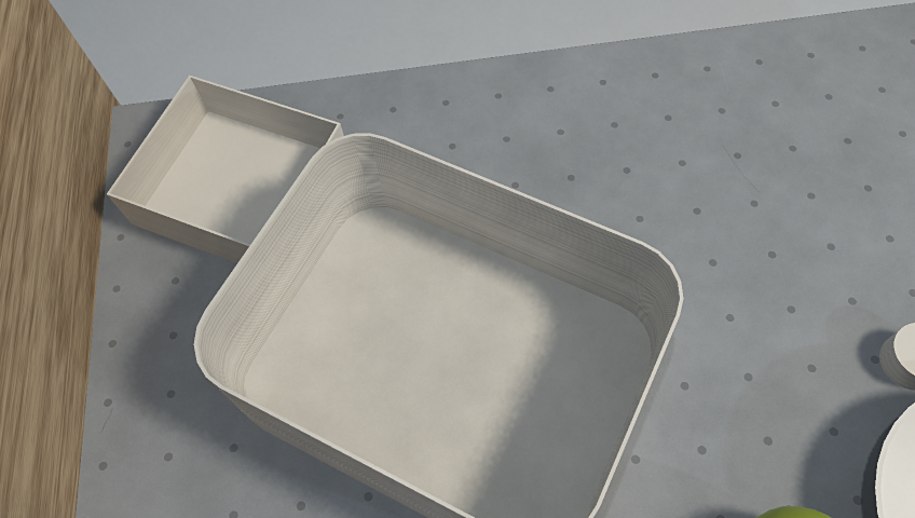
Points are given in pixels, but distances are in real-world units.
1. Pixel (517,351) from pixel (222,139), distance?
28.9 centimeters
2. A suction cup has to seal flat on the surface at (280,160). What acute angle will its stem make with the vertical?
0°
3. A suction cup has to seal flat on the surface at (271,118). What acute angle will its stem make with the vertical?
90°
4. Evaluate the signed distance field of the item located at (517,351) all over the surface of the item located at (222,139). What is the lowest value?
1.4 centimeters
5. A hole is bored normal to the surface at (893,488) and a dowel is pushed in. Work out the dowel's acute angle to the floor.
46°
